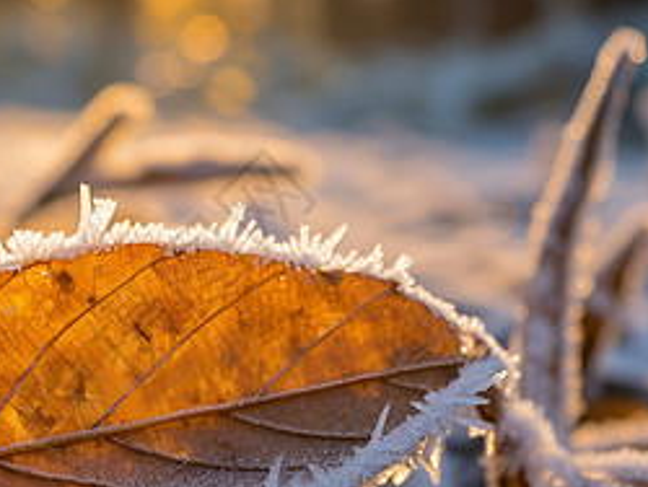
The z-distance from the camera to the leaf midrib at <66, 439> is 13.6 centimetres.
Weighing the withered leaf at <94, 400> against the frost-covered twig at <566, 237> for camera distance, the nearer is the withered leaf.
The leaf midrib at <66, 439> lies at a distance from pixel <102, 356> of about 0.9 centimetres.
